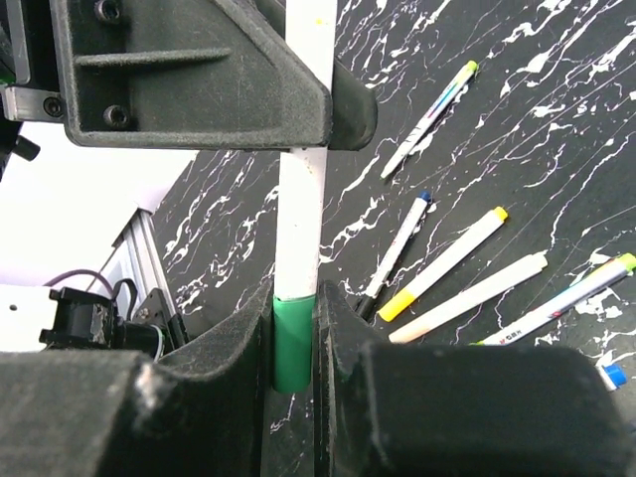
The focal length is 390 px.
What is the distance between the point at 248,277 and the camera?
1.482 ft

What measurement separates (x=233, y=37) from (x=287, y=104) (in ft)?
0.078

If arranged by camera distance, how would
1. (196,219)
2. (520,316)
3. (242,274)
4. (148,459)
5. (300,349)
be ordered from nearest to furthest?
(148,459), (300,349), (520,316), (242,274), (196,219)

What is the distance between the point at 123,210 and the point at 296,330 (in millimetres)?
688

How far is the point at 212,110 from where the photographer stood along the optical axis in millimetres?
103

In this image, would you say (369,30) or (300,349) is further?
(369,30)

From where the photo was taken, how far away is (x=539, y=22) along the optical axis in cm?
32.7

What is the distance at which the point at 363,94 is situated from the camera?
102mm

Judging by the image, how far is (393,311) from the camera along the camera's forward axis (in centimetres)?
30.9

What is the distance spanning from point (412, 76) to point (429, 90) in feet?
0.112

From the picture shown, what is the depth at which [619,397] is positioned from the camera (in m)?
0.212

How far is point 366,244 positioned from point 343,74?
0.265 meters

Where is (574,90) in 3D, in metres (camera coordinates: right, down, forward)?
(0.190, -0.112, 0.287)

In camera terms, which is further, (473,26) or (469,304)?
(473,26)

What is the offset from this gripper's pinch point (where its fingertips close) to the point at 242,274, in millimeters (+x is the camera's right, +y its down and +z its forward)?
(-81, 22, 311)

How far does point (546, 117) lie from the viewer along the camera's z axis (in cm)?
29.4

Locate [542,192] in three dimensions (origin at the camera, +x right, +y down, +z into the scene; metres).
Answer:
(0.159, -0.036, 0.276)

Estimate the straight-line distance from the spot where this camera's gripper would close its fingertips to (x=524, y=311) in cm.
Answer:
18.2

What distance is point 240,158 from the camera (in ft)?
1.829

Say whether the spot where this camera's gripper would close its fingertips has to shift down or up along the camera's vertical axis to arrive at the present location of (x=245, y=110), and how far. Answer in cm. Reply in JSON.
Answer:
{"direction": "up", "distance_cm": 5.0}

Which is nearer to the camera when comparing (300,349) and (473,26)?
(300,349)

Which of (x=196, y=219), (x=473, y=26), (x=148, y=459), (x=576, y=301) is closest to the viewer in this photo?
(x=148, y=459)

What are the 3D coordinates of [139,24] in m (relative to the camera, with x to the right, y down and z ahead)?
(-0.052, -0.063, 0.112)

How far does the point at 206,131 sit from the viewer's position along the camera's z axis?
105mm

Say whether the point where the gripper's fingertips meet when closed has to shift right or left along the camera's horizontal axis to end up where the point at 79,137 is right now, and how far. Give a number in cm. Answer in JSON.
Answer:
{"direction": "left", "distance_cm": 6.2}

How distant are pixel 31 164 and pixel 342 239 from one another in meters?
0.521

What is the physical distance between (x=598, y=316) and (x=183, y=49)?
0.257 meters
